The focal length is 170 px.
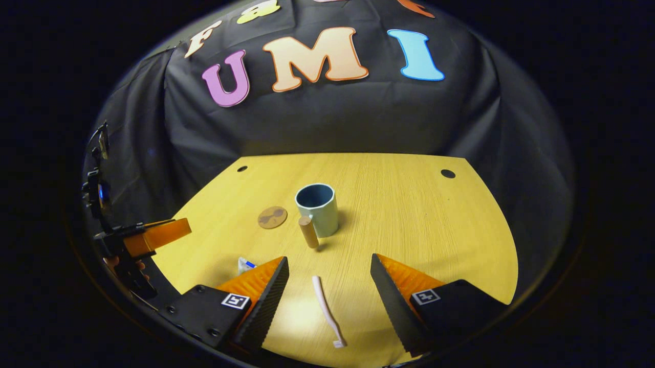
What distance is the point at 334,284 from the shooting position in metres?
0.231

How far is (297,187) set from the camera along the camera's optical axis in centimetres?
49.9

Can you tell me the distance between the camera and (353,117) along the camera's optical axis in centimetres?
56.1

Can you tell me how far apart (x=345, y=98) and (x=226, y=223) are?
61.2cm

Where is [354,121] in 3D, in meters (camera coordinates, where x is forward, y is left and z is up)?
(0.572, -0.102, 0.287)

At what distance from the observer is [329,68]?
439 millimetres

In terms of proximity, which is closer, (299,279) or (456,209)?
(299,279)

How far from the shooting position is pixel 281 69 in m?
0.453

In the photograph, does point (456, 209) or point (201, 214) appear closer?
point (456, 209)

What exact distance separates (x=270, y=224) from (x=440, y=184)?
1.585 feet

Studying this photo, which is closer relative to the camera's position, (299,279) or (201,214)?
(299,279)

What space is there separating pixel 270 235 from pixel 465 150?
0.814m

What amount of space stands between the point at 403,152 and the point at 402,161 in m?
0.083

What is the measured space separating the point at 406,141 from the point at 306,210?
0.524 metres

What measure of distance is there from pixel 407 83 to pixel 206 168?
1117mm

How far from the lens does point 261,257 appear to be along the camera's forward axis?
29.4 cm

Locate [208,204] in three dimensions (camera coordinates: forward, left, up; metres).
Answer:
(0.483, 0.442, -0.068)

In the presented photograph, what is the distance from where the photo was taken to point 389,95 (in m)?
0.468

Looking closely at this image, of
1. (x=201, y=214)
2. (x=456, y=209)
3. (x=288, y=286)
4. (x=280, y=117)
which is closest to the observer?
(x=288, y=286)

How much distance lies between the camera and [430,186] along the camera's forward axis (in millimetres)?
404

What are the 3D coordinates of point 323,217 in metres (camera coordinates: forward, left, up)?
(0.281, 0.008, -0.057)

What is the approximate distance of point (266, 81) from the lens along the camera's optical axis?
493mm

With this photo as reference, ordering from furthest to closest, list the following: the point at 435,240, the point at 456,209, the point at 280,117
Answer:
the point at 280,117 → the point at 456,209 → the point at 435,240
